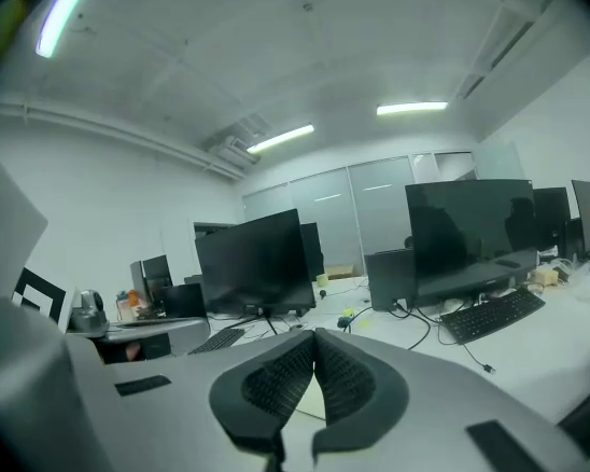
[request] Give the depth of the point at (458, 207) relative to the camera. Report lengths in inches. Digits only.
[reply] 15.0
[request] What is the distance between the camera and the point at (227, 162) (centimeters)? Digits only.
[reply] 352.4
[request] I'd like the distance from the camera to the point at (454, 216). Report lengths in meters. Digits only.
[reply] 0.385
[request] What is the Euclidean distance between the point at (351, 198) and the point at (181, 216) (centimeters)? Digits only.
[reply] 322.1
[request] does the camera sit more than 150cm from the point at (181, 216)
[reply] Yes
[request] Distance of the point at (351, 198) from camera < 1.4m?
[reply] No
